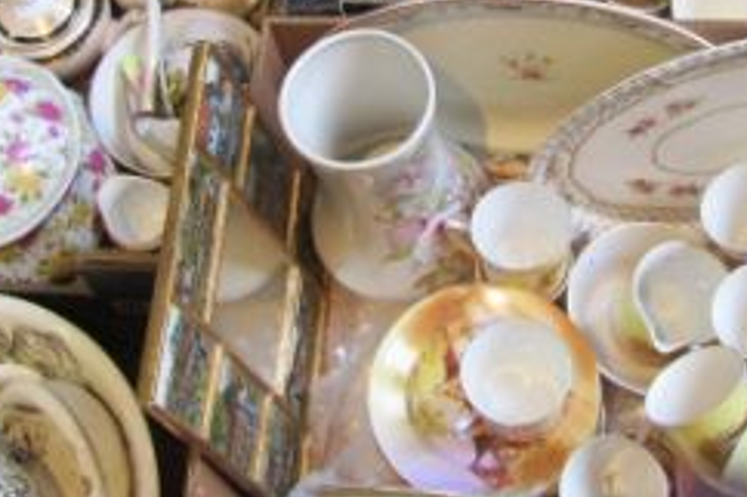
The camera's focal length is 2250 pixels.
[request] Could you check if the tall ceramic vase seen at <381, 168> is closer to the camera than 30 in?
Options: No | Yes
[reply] No
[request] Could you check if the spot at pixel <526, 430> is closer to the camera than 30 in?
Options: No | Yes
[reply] No
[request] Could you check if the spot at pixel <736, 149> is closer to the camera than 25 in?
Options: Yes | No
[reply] No
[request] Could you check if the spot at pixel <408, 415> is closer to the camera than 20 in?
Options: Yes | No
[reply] No
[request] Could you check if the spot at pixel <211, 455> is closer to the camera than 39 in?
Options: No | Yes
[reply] No
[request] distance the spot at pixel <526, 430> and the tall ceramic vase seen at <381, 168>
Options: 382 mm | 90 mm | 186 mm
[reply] 186 mm
